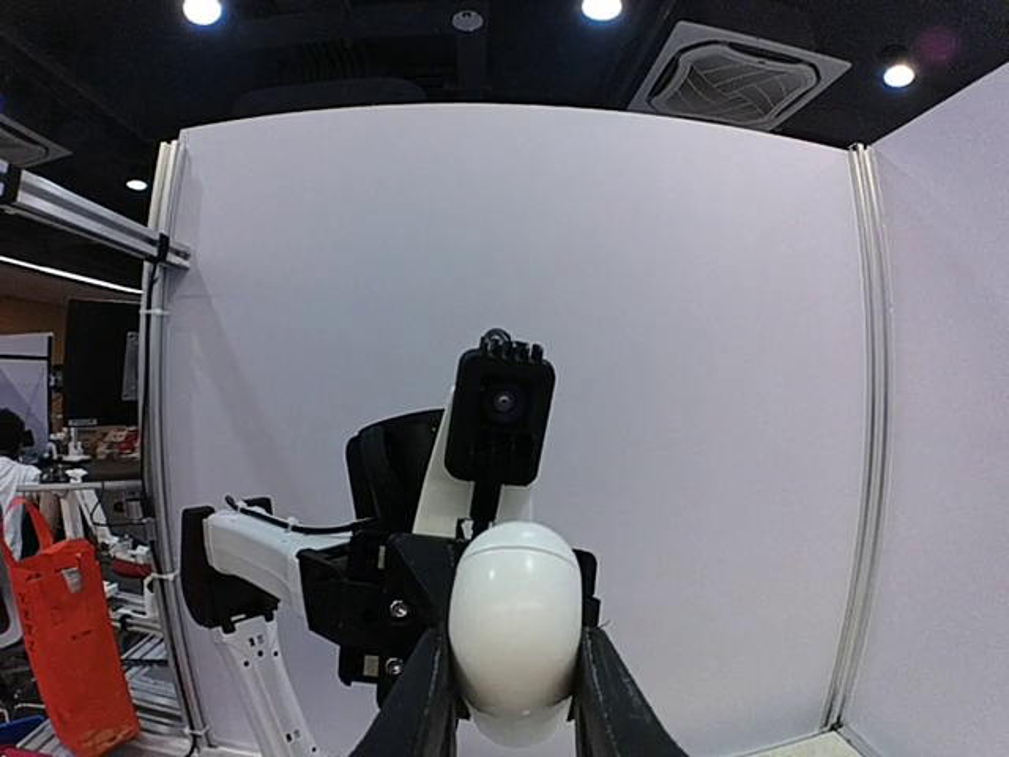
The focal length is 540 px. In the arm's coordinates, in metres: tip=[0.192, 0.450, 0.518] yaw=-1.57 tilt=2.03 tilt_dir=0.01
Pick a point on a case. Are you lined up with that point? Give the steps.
Case: at (514, 623)
Spot straight below the gripper: (512, 653)
Offset right in the picture ~ 0.001 m
Offset up in the picture ~ -0.015 m, after correcting for the viewing angle (in raw pixels, the point is above the landing spot)
Picture right, in the arm's axes = (cos(yaw), sin(yaw)) = (cos(-1.57), sin(-1.57)) = (0.001, -1.000)
Picture up, in the arm's axes = (-sin(yaw), cos(yaw)) = (1.000, 0.001)
Move = offset right * picture right + offset up * picture up = 0.001 * (0.001, -1.000) + (-0.015) * (1.000, 0.001) = (-0.015, -0.001) m
Goal = tip + move = (0.192, 0.450) + (-0.015, -0.001) = (0.177, 0.449) m
Length of the move = sqrt((-0.015)**2 + (-0.001)**2) = 0.015 m
Lined up (within 0.02 m)? 0.015 < 0.02, so yes
